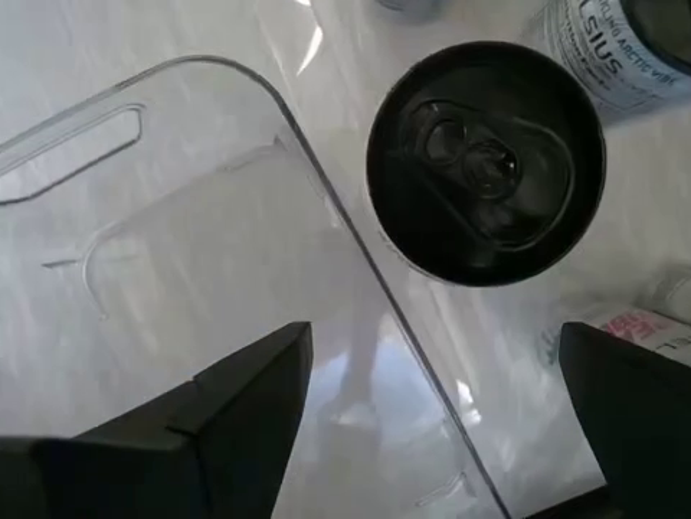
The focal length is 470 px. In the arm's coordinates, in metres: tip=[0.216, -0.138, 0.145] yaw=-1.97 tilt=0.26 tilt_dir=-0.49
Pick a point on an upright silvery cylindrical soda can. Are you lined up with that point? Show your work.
Upright silvery cylindrical soda can: pixel (485, 163)
Spot straight below the gripper: (413, 273)
Error right in the image ~ 0.012 m
Error up in the image ~ 0.043 m
Image right, in the arm's axes = (cos(yaw), sin(yaw)) = (cos(-1.97), sin(-1.97)) = (-0.389, -0.921)
Image up, in the arm's axes = (-sin(yaw), cos(yaw)) = (0.921, -0.389)
Move = error right * image right + error up * image up = 0.012 * (-0.389, -0.921) + 0.043 * (0.921, -0.389) = (0.035, -0.028) m
New position = tip + move = (0.216, -0.138) + (0.035, -0.028) = (0.251, -0.166) m
Distance to move = sqrt(0.035**2 + (-0.028)**2) = 0.045 m
Lined up (within 0.02 m)? 0.045 >= 0.02, so no
